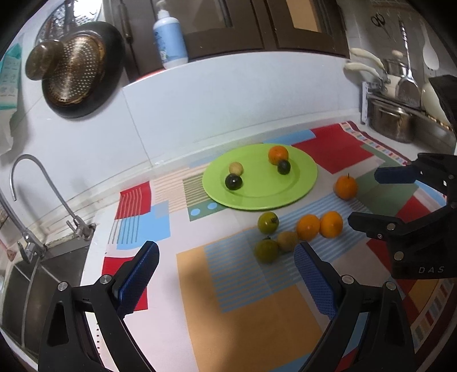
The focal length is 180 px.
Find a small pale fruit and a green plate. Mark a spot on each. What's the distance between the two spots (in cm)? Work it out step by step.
Small pale fruit: at (236, 168), depth: about 33.1 cm
Green plate: at (299, 183), depth: about 27.7 cm
Gap in the image plane: about 10.7 cm
Depth gap = 33.1 - 27.7 = 5.4 cm
Straight-line distance = sqrt(gap in the image plane^2 + depth gap^2) = sqrt(10.7^2 + 5.4^2) = 12.0 cm
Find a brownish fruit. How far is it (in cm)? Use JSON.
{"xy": [287, 241], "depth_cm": 18.9}
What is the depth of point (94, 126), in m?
0.290
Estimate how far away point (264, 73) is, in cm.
33.8
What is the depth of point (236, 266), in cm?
20.0
